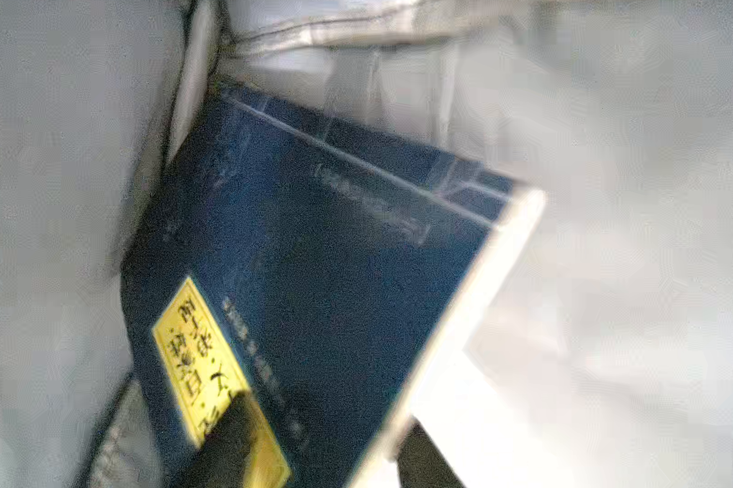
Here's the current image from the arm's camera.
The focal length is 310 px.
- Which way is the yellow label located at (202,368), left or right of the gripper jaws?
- left
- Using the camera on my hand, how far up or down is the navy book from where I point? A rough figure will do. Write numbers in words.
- up: four centimetres
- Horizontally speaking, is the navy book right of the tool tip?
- yes
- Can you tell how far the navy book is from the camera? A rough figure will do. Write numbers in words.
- nine centimetres
